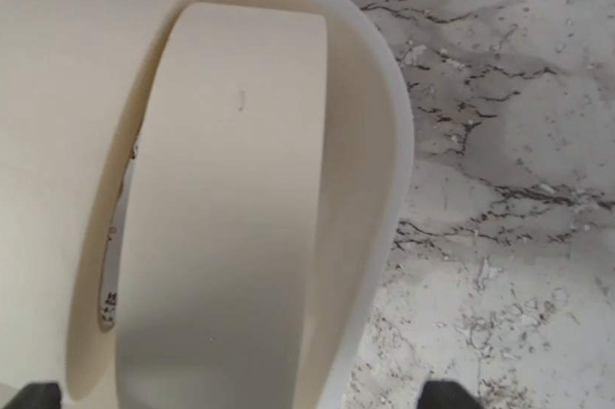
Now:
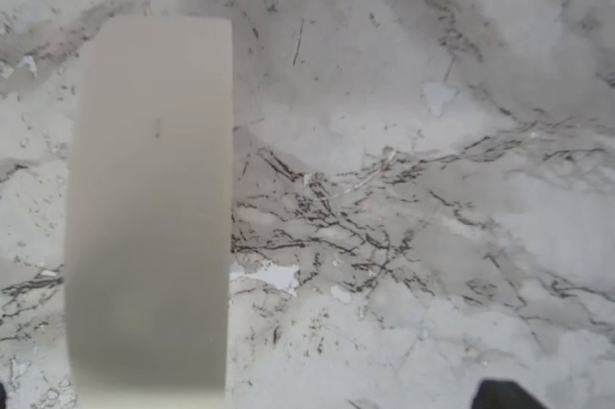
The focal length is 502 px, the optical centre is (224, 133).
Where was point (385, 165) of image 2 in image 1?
out of view
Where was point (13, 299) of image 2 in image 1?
[504, 200]
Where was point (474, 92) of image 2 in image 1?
out of view
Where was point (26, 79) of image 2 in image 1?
out of view
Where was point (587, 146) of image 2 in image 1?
out of view
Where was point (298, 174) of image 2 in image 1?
out of view
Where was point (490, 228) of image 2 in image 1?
out of view
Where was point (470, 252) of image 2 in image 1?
out of view
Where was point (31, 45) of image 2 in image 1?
out of view
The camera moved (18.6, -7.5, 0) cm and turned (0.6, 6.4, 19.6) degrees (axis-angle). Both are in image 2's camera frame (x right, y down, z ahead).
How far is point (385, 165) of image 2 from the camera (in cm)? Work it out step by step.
In image 1: out of view, so can't triangulate
Depth: about 22.8 cm
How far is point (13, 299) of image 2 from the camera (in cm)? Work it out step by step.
In image 1: (504, 200)
Lens distortion: small, but non-square pixels can throw off triangulation
Depth: about 21.8 cm
